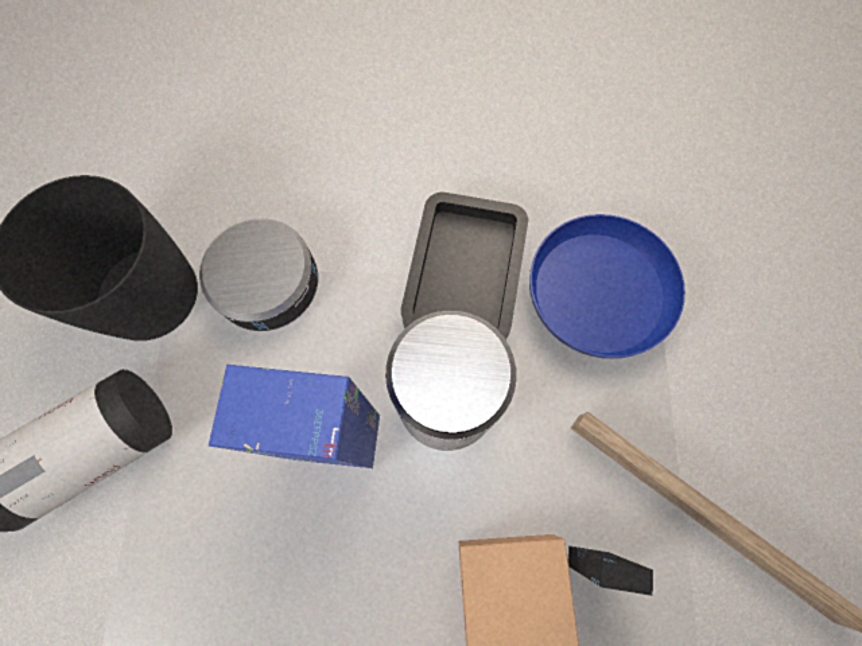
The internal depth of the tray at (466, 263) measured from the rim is 16 mm.
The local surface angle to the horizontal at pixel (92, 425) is 12 deg.
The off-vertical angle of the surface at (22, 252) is 3 deg.
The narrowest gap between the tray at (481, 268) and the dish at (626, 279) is 7 mm.
